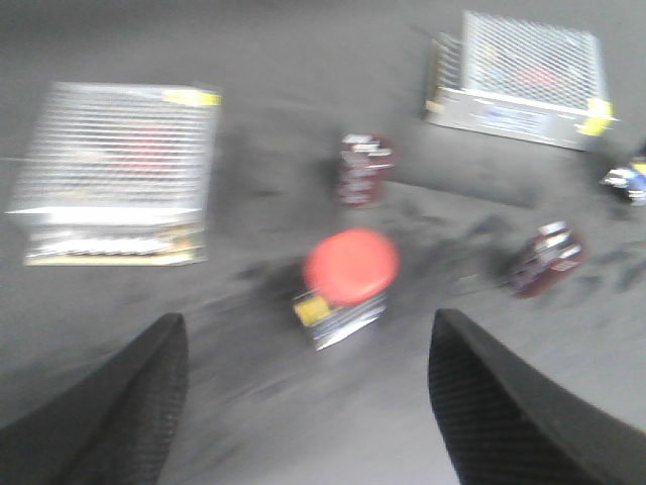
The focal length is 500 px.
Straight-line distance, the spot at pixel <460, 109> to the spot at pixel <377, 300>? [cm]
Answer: Approximately 18.0cm
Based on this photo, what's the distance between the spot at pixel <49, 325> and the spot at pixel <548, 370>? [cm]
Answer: Approximately 30.7cm
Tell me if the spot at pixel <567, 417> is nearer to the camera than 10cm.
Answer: Yep
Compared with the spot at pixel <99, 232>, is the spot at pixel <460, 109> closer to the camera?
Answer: Nope
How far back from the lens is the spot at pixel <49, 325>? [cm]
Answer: Approximately 30.7cm
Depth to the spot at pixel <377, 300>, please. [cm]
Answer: Approximately 30.4cm
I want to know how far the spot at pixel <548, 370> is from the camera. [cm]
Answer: Approximately 31.1cm
